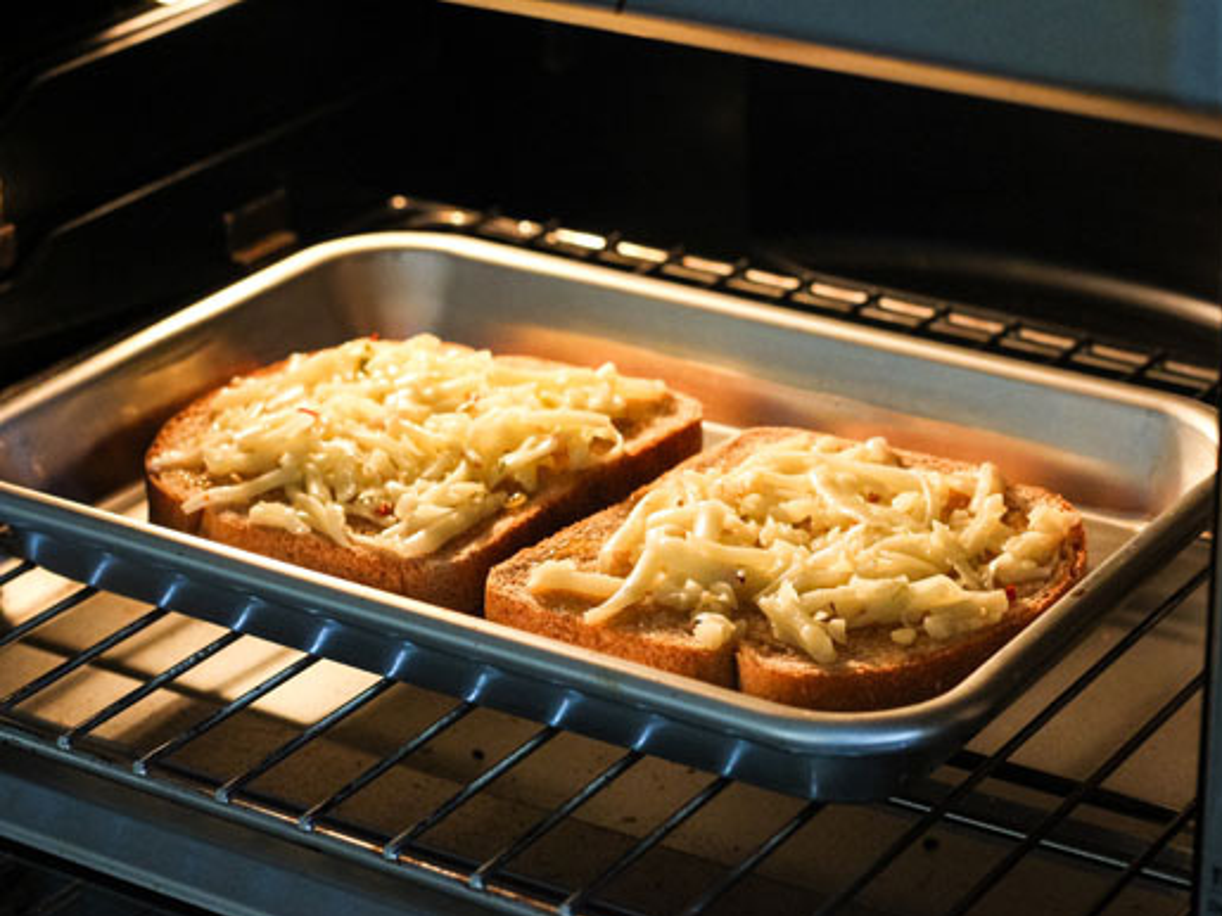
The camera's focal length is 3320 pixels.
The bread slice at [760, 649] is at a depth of 81.1 cm.
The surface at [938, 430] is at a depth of 91.2 cm.
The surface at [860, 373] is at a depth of 92.1 cm.
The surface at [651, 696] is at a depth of 72.2 cm.
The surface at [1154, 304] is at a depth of 102.2 cm.
